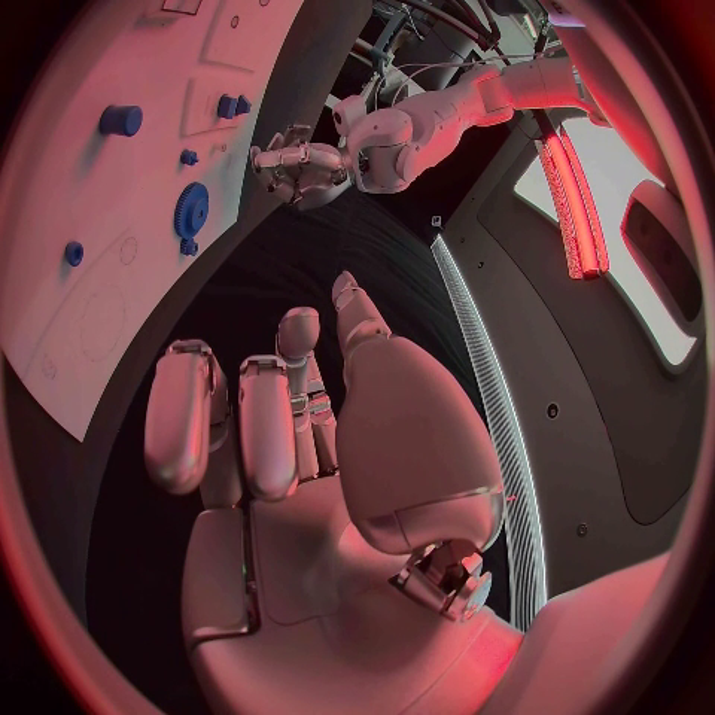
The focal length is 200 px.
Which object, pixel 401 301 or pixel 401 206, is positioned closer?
pixel 401 301

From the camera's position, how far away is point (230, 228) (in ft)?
1.139

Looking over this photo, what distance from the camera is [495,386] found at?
1.466 m

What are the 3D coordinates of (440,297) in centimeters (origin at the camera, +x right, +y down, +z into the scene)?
(98.0, -52.5, 206.4)

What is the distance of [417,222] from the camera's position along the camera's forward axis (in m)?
2.684

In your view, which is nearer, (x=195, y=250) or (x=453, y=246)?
(x=195, y=250)

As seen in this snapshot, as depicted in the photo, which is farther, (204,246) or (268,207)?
(268,207)

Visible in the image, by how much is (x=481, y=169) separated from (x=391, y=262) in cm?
221.3

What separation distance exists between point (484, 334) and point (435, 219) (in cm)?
176.7

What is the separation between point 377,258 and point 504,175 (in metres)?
2.080

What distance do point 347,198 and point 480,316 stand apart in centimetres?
170.8

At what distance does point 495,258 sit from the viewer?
67.55 inches

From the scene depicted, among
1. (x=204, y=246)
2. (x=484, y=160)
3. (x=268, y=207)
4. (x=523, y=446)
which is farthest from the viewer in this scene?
(x=484, y=160)

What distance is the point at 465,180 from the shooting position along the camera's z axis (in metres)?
2.235

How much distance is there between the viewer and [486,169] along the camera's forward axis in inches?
79.99

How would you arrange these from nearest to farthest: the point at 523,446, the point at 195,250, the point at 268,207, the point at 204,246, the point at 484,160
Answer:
the point at 195,250
the point at 204,246
the point at 268,207
the point at 523,446
the point at 484,160

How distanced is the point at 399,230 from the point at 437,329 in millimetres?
1350

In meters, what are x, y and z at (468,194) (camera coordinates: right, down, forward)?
(1.715, -1.907, 2.289)

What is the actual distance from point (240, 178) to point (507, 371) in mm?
1902

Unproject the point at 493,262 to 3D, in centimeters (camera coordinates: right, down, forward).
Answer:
(150.5, -79.3, 172.6)

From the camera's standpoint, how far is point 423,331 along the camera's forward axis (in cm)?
149.8

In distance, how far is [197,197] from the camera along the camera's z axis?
176 millimetres

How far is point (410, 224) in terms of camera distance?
2.701 m
